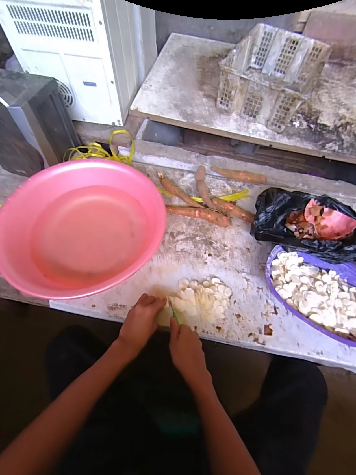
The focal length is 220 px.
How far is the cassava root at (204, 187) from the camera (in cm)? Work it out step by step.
Edges: (200, 165), (212, 209)
Actual span ~ 15.7 cm
Apparent span = sqrt((212 - 200)**2 + (209 - 165)**2) = 46 px
Distance from the camera = focal length * actual span / apparent span = 220 * 15.7 / 46 = 75.1 cm
